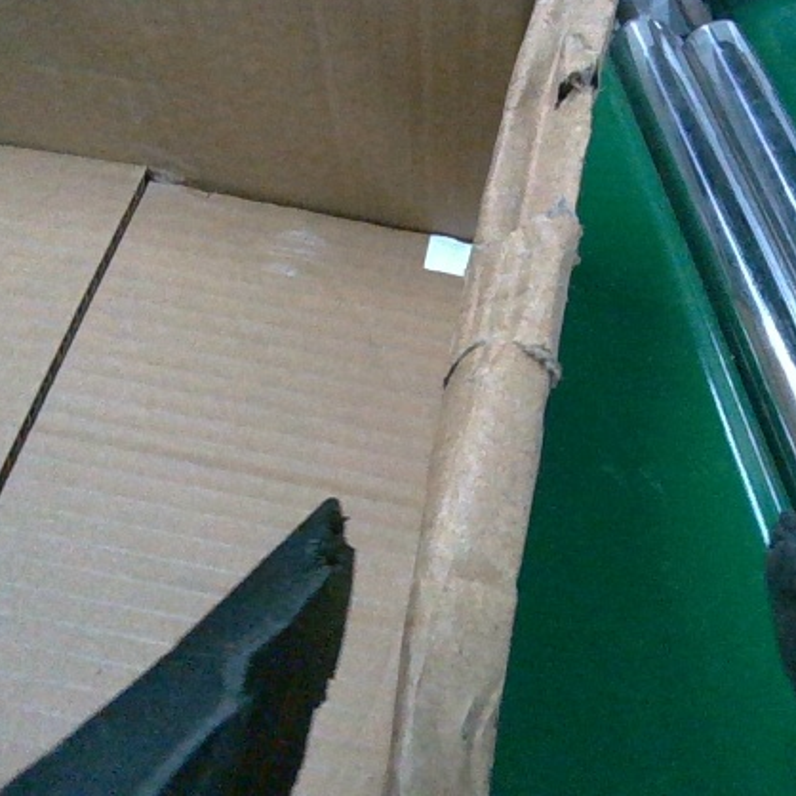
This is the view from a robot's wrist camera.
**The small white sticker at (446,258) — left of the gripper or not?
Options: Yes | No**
Yes

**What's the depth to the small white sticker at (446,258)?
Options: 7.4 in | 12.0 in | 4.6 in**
12.0 in

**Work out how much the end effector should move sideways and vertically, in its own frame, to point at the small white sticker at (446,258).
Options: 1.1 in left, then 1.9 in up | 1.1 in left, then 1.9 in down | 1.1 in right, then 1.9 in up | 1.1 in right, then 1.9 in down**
1.1 in left, then 1.9 in down

